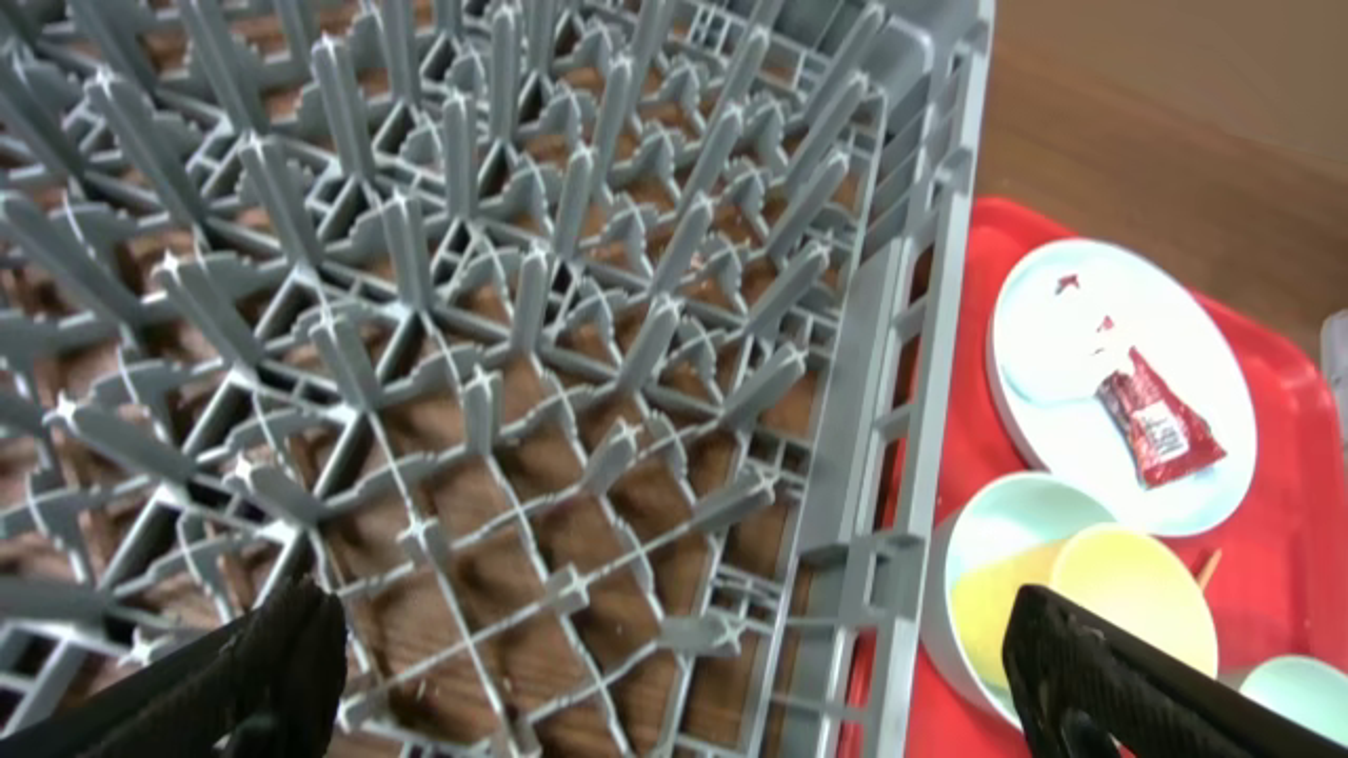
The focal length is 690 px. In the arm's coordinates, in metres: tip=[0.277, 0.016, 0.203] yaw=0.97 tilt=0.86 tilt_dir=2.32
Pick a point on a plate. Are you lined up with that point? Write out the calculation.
Plate: pixel (1064, 432)
Spot straight below the gripper: (546, 642)
Gap right in the image ≈ 0.286 m
Gap up in the image ≈ 0.115 m
Image right, in the arm's axes = (cos(yaw), sin(yaw)) = (cos(0.97), sin(0.97)) = (0.565, 0.825)
Image up, in the arm's axes = (-sin(yaw), cos(yaw)) = (-0.825, 0.565)
Move = gap right * image right + gap up * image up = 0.286 * (0.565, 0.825) + 0.115 * (-0.825, 0.565) = (0.067, 0.301) m
Goal = tip + move = (0.277, 0.016) + (0.067, 0.301) = (0.344, 0.317) m
Distance to move = sqrt(0.067^2 + 0.301^2) = 0.308 m
Lined up (within 0.02 m)? 0.308 >= 0.02, so no
